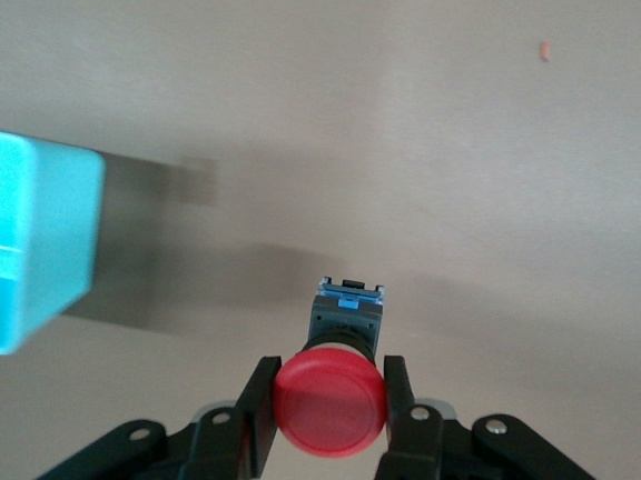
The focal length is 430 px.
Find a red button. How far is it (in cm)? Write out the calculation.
Position in the image: (329, 393)
Edge pixels: (329, 348), (329, 457)
Apparent size = 457 - 348 = 109 px
Physical size ≈ 3.9 cm
Depth = focal length * physical size / apparent size = 430 * 3.9 / 109 = 15.4 cm
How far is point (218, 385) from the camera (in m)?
0.294
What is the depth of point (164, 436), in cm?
10.9
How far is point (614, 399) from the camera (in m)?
0.301
